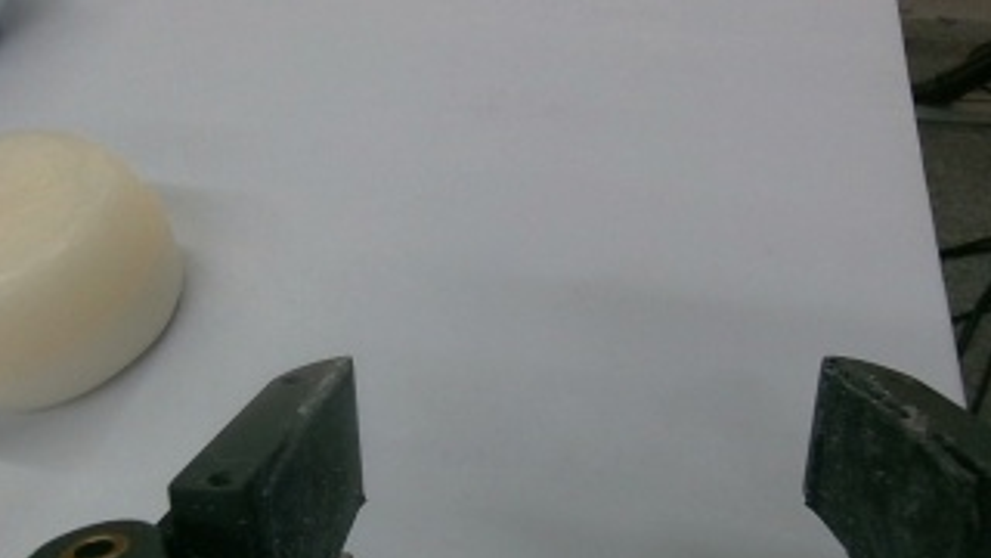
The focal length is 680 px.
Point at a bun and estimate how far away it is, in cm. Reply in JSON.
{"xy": [17, 271], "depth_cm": 13.5}
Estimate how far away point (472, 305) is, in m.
0.159
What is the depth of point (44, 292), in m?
0.136
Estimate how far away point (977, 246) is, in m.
1.184
